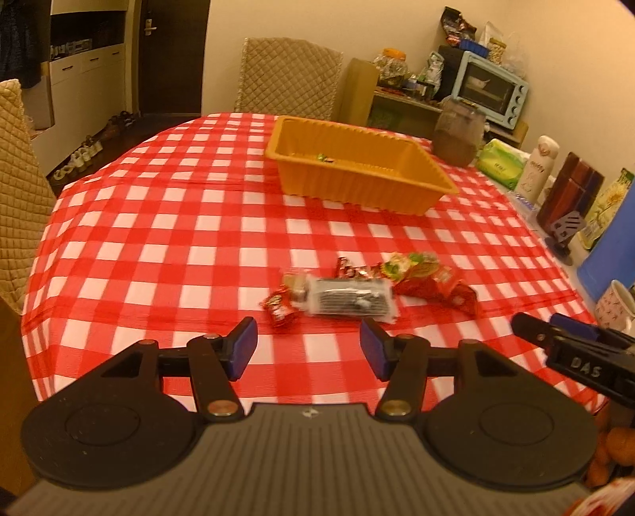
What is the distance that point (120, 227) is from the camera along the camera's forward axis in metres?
0.31

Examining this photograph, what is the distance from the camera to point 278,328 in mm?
249

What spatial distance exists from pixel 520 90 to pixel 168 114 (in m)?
3.17

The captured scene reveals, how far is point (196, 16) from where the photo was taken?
204.5cm

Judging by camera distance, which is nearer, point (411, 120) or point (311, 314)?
point (311, 314)

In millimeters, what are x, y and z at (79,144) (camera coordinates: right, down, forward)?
(-1905, -879, 1775)

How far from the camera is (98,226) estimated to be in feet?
0.98

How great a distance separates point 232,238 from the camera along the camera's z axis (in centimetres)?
32.9

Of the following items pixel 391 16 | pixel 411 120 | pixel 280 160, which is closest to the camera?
pixel 280 160

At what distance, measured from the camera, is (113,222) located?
0.31 m

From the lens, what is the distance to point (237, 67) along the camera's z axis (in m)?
1.24

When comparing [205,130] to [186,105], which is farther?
[186,105]

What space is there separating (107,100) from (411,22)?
2.60 metres

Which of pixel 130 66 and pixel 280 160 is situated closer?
pixel 280 160

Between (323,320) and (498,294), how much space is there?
0.25m

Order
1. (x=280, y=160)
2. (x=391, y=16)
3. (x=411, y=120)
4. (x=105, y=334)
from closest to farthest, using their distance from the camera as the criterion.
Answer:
(x=105, y=334), (x=280, y=160), (x=391, y=16), (x=411, y=120)

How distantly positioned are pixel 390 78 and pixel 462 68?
0.36 m

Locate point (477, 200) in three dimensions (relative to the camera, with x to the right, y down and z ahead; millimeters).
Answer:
(343, -103, 531)

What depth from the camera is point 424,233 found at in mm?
404

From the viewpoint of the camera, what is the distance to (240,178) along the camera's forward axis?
42.4 centimetres

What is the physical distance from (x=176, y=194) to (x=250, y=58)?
977 millimetres

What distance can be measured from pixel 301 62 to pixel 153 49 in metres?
2.31

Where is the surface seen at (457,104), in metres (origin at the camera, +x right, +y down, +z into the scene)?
(0.362, -0.358, 0.599)
